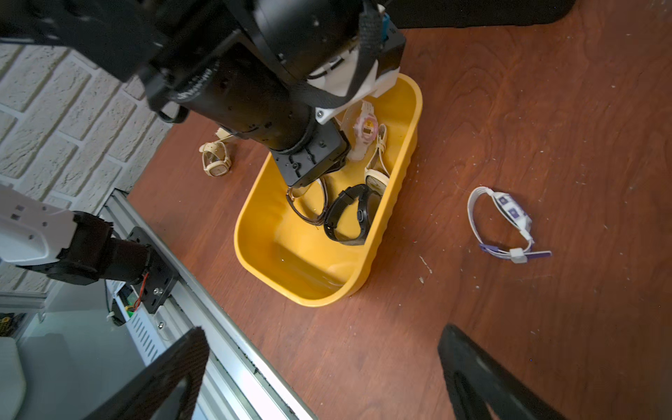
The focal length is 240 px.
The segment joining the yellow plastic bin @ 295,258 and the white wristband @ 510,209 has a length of 22.7 cm.
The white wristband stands 2.8 cm high.
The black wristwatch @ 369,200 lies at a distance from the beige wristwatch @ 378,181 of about 2.1 cm.
